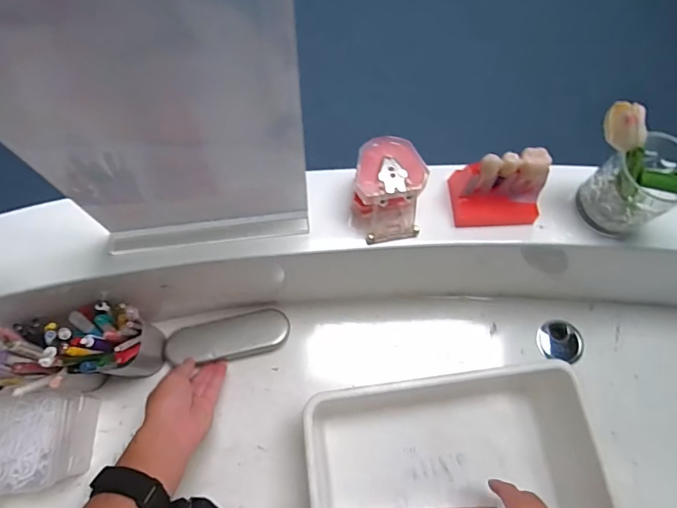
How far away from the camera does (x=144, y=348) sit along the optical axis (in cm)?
60.9

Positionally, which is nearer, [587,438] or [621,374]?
[587,438]

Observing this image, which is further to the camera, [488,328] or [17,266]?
[488,328]

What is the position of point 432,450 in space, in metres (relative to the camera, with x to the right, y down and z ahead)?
(0.126, 0.262, 0.579)

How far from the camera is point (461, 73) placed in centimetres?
141.6

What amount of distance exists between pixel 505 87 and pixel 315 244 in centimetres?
122.7

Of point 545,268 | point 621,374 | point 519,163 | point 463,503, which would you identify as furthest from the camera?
point 545,268

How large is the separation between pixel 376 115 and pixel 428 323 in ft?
3.23

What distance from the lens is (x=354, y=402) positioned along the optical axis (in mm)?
587

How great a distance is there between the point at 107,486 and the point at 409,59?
54.35 inches

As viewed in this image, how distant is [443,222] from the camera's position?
19.15 inches

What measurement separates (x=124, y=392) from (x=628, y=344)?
73.1 cm

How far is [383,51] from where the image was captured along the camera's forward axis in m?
1.39

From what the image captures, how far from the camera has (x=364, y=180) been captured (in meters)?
0.43

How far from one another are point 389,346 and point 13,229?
485 mm

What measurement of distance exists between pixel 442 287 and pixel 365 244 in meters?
0.24

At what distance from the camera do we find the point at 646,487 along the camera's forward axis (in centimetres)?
57.5

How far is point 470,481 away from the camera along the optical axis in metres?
0.56

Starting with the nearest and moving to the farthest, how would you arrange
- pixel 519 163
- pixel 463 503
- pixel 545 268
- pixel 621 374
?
pixel 519 163, pixel 463 503, pixel 621 374, pixel 545 268

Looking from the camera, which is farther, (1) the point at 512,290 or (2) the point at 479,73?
(2) the point at 479,73

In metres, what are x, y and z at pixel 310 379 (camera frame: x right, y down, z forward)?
(-0.038, 0.177, 0.609)

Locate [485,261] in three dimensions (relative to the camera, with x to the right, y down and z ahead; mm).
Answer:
(239, 12, 698)

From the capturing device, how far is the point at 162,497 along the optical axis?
1.327ft
